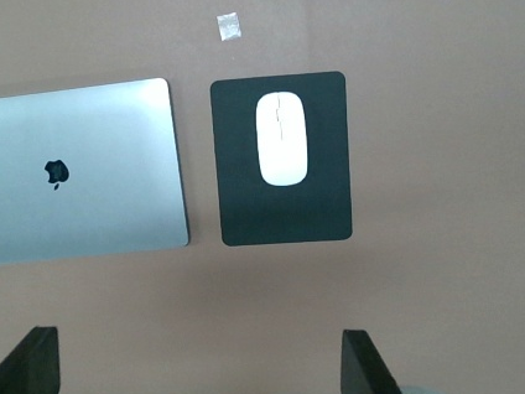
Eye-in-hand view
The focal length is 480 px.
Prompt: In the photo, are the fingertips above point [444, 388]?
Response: yes

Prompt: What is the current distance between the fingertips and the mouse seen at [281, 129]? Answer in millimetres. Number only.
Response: 438

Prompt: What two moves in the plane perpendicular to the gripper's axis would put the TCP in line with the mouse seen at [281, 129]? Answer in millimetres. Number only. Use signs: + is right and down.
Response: [70, -61]

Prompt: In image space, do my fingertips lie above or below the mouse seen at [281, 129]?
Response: below

